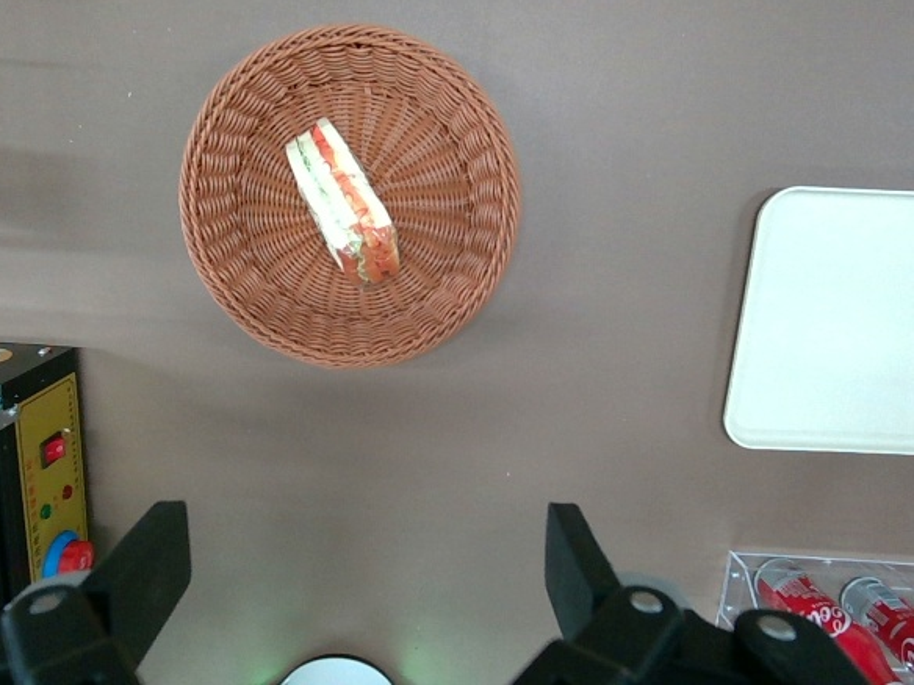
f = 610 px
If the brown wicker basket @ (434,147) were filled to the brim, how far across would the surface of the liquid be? 0.274 metres.
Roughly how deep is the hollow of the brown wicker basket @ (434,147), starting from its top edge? 0.048 metres.
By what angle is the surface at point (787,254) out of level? 0 degrees.
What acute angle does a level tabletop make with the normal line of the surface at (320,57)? 30 degrees.
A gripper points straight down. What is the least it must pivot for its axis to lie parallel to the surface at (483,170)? 33 degrees.
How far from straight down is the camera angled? 16 degrees.
